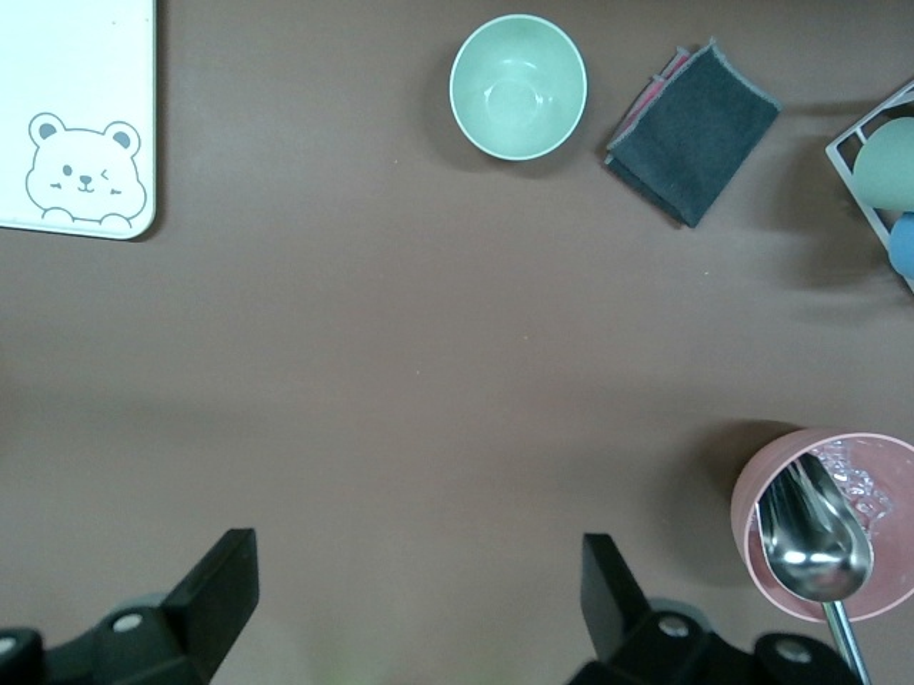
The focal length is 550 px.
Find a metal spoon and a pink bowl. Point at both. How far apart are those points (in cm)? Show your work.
Metal spoon: pixel (817, 545), depth ≈ 53.6 cm
Pink bowl: pixel (887, 457), depth ≈ 53.9 cm
Offset in the image plane ≈ 11.1 cm
Depth offset = 53.9 - 53.6 = 0.3 cm
Straight-line distance = √(offset in the image plane² + depth offset²) = √(11.1² + 0.3²) = 11.1 cm
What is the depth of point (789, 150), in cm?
53.5
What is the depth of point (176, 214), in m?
0.542
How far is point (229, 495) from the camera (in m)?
0.595
